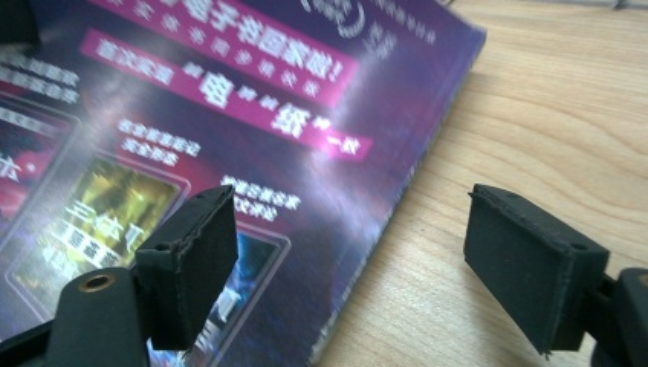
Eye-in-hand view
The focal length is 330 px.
- What's the length of the vector from the spot at pixel (285, 349) to the spot at pixel (54, 170)? Use cm.
= 10.6
- What's the length of the vector from the spot at pixel (164, 234) to the spot at pixel (37, 231)? Use cm.
= 8.8
- What's the length of the vector from the spot at pixel (234, 262) to the spot at pixel (298, 328)? Use cm.
= 3.3
- The spot at pixel (234, 262) — depth? Use cm.
= 9.0
- Looking at this photo, what's the depth of the spot at pixel (298, 328)? Use cm.
= 10.5
- i need the depth for the spot at pixel (37, 231)
Use cm.
= 11.8
- the depth at the spot at pixel (54, 170)? Use cm.
= 12.2
